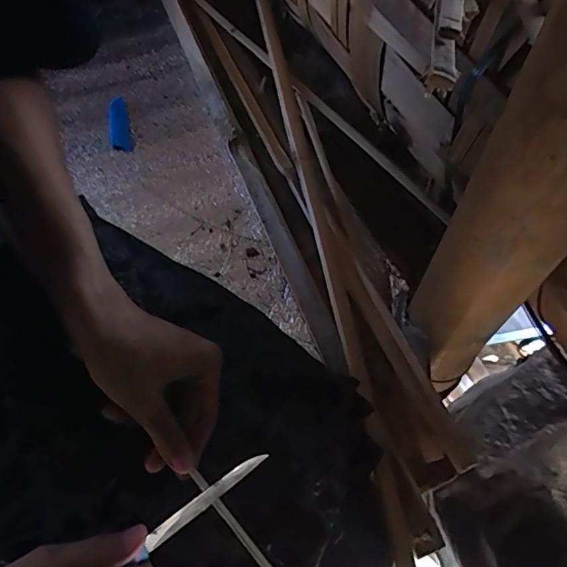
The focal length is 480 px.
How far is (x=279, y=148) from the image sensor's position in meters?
0.610

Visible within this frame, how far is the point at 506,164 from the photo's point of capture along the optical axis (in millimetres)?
286

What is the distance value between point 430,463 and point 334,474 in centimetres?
14.1

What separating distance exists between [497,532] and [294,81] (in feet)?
1.969

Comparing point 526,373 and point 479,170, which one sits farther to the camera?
point 526,373

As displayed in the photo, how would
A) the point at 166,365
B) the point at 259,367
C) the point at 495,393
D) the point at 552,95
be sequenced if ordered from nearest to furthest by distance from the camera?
the point at 552,95 < the point at 166,365 < the point at 259,367 < the point at 495,393

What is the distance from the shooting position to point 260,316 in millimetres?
421

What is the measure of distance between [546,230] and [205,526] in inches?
11.20

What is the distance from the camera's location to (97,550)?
28.1 cm

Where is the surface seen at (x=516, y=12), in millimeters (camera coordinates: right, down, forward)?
(159, -185, 329)

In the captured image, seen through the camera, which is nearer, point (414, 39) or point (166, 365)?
point (166, 365)

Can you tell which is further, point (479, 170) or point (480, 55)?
point (480, 55)

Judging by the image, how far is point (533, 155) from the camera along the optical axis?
266mm

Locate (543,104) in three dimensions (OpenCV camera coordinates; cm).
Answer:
(13.3, -9.1, 24.6)

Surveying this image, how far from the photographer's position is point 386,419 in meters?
0.454

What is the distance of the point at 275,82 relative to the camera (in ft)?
2.176

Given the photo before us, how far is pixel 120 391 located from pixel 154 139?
16.80 inches

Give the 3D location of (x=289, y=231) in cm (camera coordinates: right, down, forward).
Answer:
(0.6, -5.9, 55.0)

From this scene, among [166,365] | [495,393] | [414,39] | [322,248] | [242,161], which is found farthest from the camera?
[495,393]

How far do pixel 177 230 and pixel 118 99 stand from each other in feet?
0.768

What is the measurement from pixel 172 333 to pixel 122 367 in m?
0.041

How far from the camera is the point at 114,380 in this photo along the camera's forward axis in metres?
0.293

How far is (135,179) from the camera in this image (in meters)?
0.593
